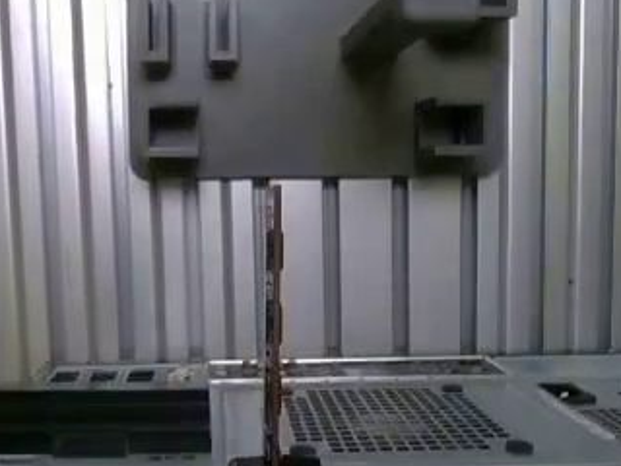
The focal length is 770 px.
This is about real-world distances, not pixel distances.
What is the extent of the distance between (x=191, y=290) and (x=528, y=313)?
195 mm

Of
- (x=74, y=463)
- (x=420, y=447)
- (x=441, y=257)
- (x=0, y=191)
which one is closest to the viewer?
(x=74, y=463)

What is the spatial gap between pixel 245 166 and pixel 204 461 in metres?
0.195

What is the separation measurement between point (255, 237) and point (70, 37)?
0.150 meters

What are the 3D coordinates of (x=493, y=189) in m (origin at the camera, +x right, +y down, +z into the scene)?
(0.102, -0.024, 0.451)

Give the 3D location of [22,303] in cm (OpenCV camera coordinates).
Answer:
(-16.4, 4.0, 41.8)

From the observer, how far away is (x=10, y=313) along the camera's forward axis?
1.370ft

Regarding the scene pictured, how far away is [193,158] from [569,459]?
222mm

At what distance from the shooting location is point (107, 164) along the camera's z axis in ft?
1.383

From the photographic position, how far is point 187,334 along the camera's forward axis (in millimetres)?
433

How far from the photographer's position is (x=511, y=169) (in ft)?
1.482

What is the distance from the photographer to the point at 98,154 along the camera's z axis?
0.421 metres

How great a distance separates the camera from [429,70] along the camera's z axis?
43.7 centimetres

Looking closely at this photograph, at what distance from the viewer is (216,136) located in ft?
1.391

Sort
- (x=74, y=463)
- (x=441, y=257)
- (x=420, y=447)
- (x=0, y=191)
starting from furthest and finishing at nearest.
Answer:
(x=441, y=257) > (x=0, y=191) > (x=420, y=447) > (x=74, y=463)

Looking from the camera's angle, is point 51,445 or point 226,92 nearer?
point 51,445

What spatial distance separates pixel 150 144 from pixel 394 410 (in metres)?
0.179

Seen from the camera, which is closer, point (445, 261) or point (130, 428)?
point (130, 428)

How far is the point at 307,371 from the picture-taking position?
409 millimetres

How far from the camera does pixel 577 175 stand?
45.7 centimetres

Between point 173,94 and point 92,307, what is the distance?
128 millimetres

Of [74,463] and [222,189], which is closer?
[74,463]

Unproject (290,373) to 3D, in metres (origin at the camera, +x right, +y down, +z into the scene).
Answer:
(-0.011, 0.075, 0.404)
